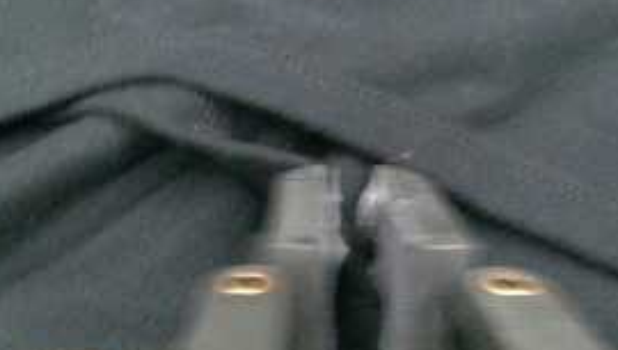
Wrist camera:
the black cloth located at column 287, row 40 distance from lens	14.0 centimeters
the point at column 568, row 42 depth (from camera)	15.7 centimeters
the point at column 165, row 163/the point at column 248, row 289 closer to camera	the point at column 248, row 289
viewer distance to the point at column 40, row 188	10.4 centimeters
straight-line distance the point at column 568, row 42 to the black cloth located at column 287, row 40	8.9 centimeters
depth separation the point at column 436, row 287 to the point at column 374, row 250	2.1 centimeters
